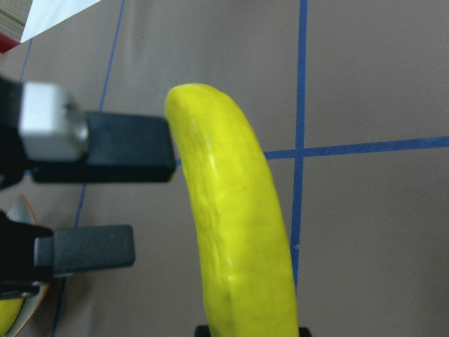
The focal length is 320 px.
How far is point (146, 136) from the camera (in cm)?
10.0
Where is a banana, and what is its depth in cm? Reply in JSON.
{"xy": [245, 261], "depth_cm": 10.6}
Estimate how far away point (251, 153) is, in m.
0.117
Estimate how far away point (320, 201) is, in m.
0.340
